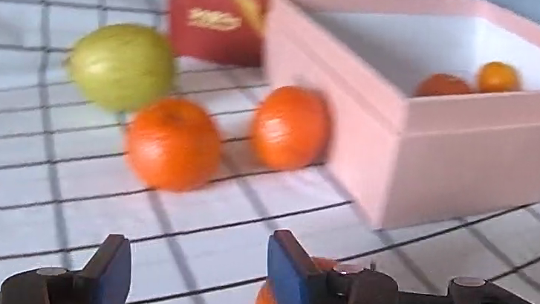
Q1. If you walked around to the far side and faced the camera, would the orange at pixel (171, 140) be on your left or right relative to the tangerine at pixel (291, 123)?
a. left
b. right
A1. b

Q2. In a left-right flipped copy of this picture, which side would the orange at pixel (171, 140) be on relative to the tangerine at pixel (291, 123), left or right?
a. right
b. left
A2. a

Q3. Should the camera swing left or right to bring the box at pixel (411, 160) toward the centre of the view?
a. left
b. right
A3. b

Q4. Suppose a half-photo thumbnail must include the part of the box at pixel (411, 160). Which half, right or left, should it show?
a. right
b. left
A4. a

